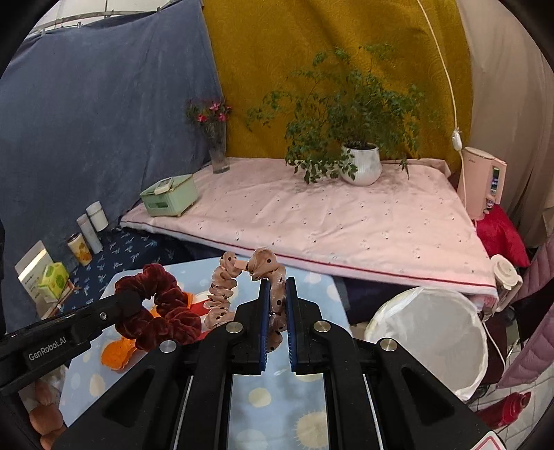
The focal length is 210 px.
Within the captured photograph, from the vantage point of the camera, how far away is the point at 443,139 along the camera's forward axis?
0.62 metres

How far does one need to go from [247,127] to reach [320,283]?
0.96m

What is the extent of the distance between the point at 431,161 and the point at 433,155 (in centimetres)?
3.0

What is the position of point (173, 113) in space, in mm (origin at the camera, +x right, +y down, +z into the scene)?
(-561, -638, 923)

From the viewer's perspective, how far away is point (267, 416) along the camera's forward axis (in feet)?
0.73

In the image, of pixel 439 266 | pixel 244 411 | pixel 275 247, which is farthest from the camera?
pixel 275 247

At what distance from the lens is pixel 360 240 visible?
0.47 m

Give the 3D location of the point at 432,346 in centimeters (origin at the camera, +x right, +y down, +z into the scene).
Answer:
(36.5, 26.8, 35.5)

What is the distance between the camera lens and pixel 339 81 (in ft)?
1.86

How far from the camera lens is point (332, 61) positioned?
635 millimetres

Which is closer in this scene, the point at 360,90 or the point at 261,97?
the point at 360,90

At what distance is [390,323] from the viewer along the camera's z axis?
35.9 centimetres

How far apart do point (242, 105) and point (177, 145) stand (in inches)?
16.60

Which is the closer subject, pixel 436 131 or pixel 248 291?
pixel 248 291

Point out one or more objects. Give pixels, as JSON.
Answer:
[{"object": "limp dotted scrunchie", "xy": [273, 295]}]

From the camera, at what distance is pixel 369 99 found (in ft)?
1.82

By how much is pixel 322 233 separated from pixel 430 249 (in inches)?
10.66

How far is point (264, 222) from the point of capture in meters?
0.59
